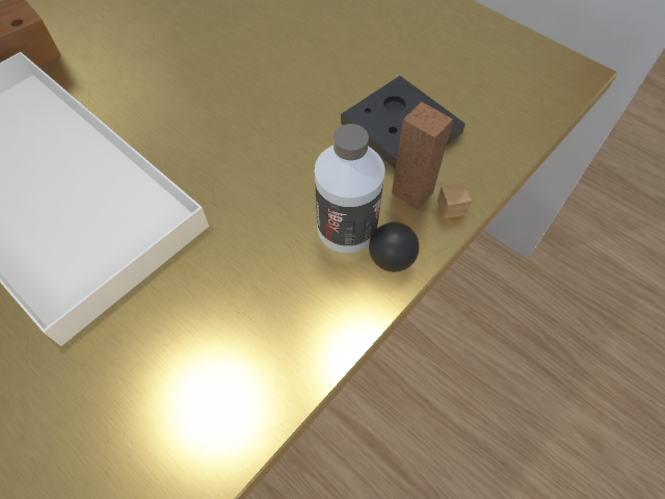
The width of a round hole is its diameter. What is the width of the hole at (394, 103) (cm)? around 2.7 centimetres
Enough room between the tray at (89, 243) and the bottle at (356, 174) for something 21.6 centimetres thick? no
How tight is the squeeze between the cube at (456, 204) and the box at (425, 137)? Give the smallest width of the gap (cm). around 0.9 centimetres
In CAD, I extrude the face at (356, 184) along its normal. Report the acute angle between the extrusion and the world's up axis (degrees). around 55 deg
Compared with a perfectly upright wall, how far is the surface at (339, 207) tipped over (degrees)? around 0 deg
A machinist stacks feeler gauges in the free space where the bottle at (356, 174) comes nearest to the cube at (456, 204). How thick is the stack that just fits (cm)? around 7.4 centimetres
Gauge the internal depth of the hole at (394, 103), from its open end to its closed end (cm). around 0.9 centimetres
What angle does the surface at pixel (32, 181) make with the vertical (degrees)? around 90 deg
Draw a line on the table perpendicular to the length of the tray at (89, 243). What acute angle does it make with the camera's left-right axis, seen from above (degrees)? around 47 deg
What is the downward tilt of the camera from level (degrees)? around 60 deg
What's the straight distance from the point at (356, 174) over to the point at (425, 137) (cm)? around 8.1 centimetres
